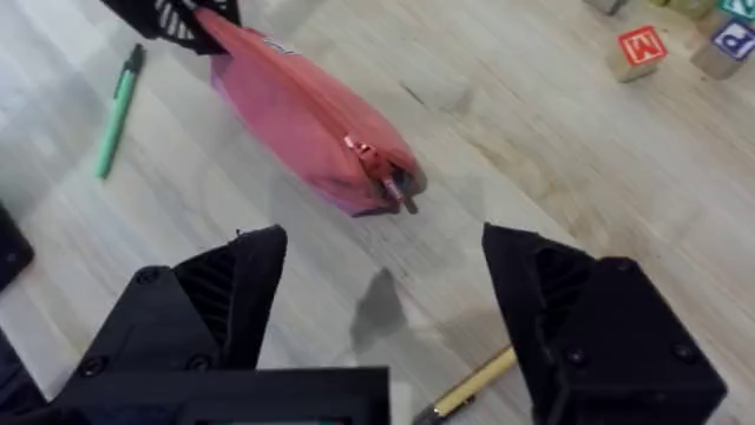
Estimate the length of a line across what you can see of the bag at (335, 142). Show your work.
Physical size ≈ 19.5 cm
Endpoints: (226, 52), (405, 199)
Size in pixels = √((405 - 226)² + (199 - 52)²) = 232 px
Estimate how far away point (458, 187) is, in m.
0.383
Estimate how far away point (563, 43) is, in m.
0.393
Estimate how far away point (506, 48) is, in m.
0.400
